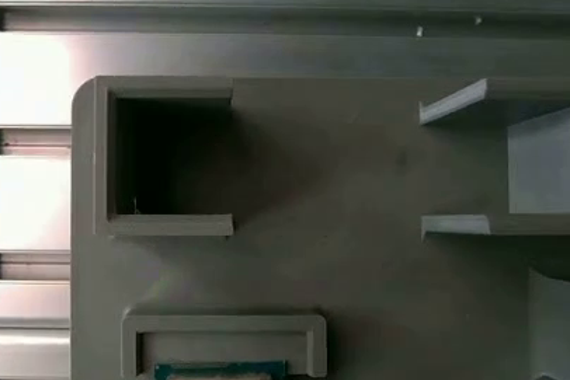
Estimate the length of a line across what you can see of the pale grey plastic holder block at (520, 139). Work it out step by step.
True size ≈ 3.7 cm
Edges: (520, 82), (520, 234)
Size in pixels = 234 - 82 = 152 px
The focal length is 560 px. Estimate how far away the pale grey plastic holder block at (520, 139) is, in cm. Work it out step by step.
Depth = focal length * true size / size in pixels = 560 * 3.7 / 152 = 13.6 cm
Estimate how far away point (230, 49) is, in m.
0.178
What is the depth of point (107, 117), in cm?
13.3
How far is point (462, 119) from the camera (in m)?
0.160
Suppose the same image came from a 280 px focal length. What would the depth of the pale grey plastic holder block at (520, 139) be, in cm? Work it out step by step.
Depth = focal length * true size / size in pixels = 280 * 3.7 / 152 = 6.8 cm
